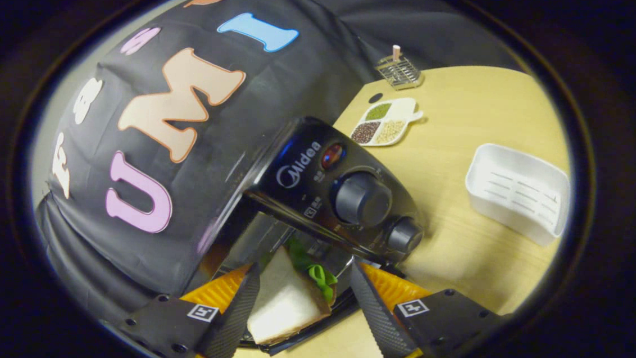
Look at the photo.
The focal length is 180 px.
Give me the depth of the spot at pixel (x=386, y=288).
9cm
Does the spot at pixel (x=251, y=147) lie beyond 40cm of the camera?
yes
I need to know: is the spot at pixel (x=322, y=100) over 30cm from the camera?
yes
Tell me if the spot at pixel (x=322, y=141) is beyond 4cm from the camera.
yes
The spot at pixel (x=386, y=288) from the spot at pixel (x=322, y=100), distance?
62cm
